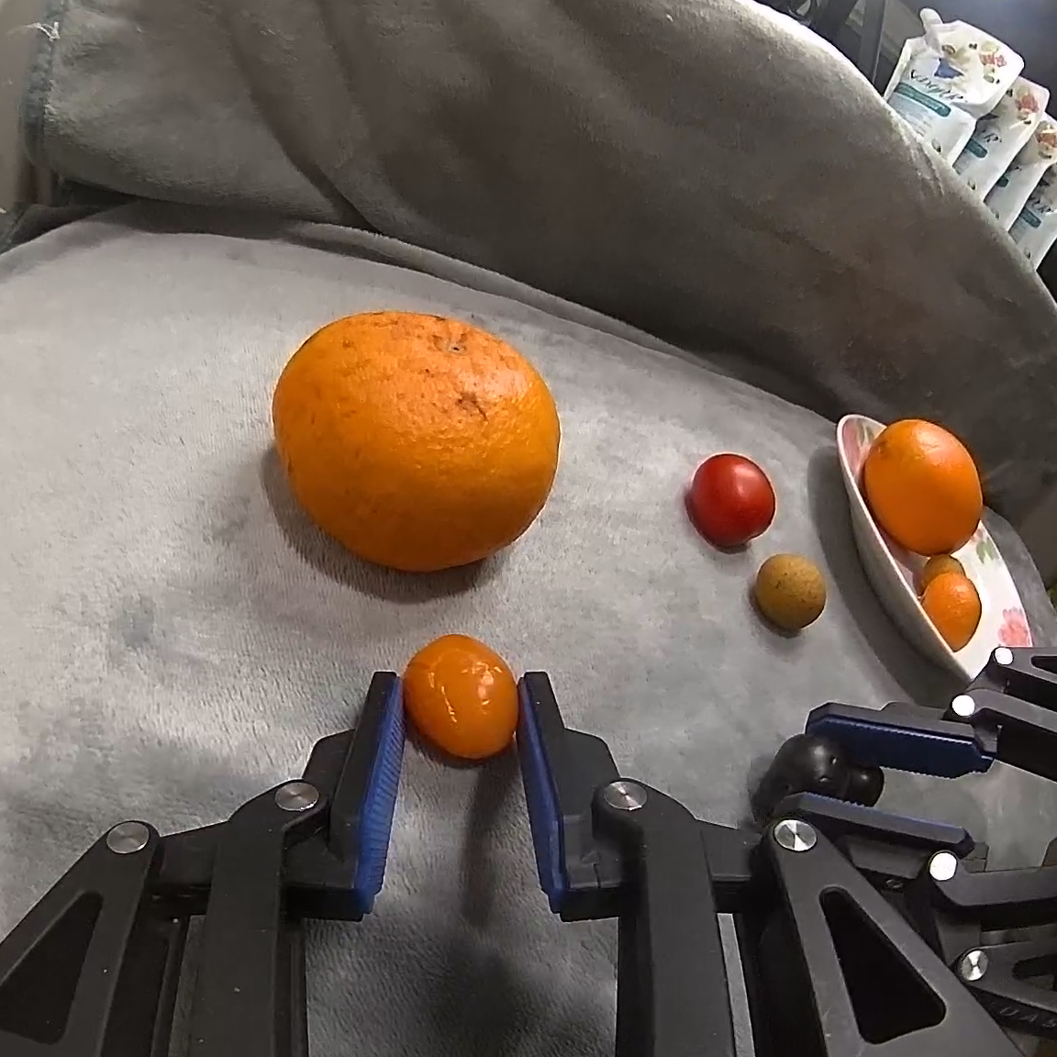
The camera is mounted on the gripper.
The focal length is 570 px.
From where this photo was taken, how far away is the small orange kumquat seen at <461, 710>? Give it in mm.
112 mm.
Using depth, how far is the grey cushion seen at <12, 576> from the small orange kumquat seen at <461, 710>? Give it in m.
Just about 0.114 m.
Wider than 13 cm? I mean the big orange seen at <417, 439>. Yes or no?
no
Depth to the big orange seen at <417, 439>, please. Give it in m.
About 0.113 m.
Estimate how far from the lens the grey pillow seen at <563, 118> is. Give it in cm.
Maybe 18.8 cm.
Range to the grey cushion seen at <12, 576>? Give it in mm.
I'd say 107 mm.
